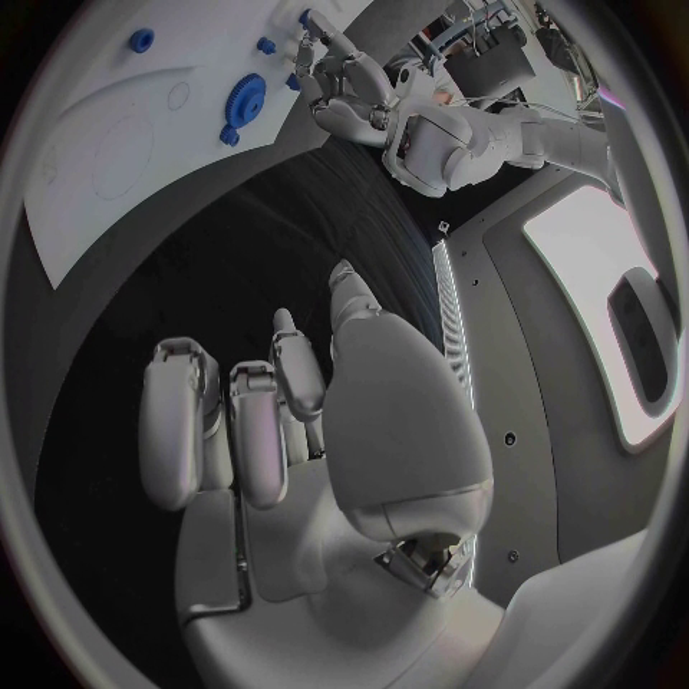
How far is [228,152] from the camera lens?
0.204 m

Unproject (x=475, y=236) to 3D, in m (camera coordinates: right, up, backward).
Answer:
(1.946, 1.231, -2.184)

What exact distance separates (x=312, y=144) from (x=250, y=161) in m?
0.340

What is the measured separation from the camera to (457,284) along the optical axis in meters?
2.116

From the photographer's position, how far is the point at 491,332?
1.503 meters

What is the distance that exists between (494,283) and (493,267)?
0.221 meters

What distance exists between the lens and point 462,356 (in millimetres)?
1651

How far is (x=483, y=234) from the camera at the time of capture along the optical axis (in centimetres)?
208.4

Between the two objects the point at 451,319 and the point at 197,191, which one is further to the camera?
the point at 451,319

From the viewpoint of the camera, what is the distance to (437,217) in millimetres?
2552

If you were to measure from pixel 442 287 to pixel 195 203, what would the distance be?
2613 millimetres

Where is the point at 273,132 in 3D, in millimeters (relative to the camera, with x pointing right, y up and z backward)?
(-121, 313, -264)

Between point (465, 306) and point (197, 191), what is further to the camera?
point (465, 306)

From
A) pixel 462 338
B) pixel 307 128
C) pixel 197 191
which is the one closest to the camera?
pixel 197 191

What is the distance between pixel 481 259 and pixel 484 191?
108.6 cm

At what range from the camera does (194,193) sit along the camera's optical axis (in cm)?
20.3

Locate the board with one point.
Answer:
[101, 160]

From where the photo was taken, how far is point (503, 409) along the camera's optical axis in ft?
3.777
